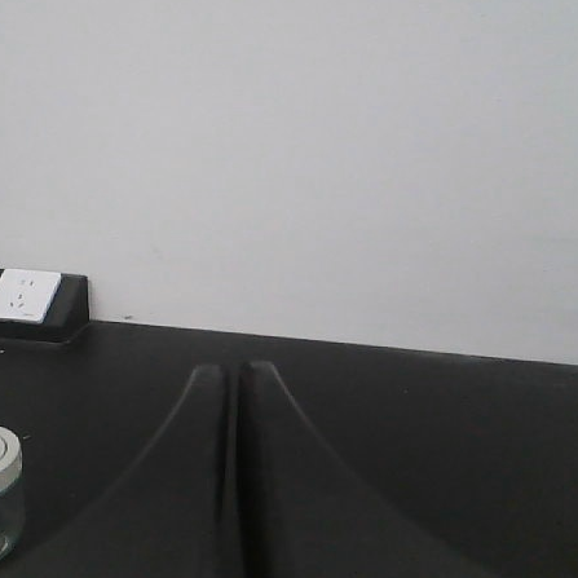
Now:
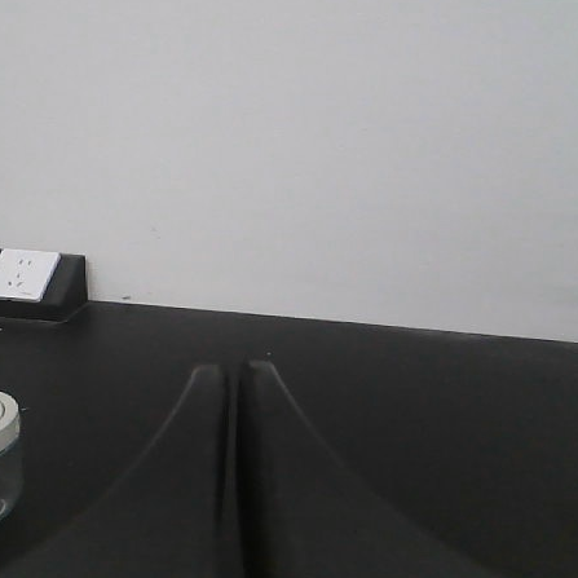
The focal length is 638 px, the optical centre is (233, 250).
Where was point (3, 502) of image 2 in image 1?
[5, 538]
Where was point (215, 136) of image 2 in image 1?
[216, 158]
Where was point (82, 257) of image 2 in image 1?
[84, 278]
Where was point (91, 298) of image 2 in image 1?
[93, 318]
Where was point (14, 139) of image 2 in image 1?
[16, 159]
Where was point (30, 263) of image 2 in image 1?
[32, 283]
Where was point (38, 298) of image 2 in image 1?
[40, 319]
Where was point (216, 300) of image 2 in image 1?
[217, 320]
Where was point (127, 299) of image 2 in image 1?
[129, 319]
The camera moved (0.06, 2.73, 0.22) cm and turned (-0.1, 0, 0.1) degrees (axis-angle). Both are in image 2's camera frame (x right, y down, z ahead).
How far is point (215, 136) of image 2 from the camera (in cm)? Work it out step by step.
Match in image 1: (216, 158)
Lens distortion: small
Corrected for the turn = (216, 158) rotated by (0.1, 0, -0.1) degrees = (216, 157)
Disparity in y = 157 - 136 = 21 px
Pixels from centre = 157 - 250 = -93 px
Depth = (focal length * move down - pixels from centre * move ahead) / disparity = (638 * 2.73 - (-93) * 0.22) / 21 = (1741.74 - (-20.46)) / 21 = 1762.2 / 21 = 83.9 cm
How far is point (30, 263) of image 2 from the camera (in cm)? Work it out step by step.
Match in image 1: (32, 283)
Lens distortion: small
Corrected for the turn = (32, 283) rotated by (0.1, 0, -0.1) degrees = (32, 282)
Disparity in y = 282 - 263 = 19 px
Pixels from centre = 282 - 250 = 32 px
Depth = (focal length * move down - pixels from centre * move ahead) / disparity = (638 * 2.73 - 32 * 0.22) / 19 = (1741.74 - 7.04) / 19 = 1734.7 / 19 = 91.3 cm
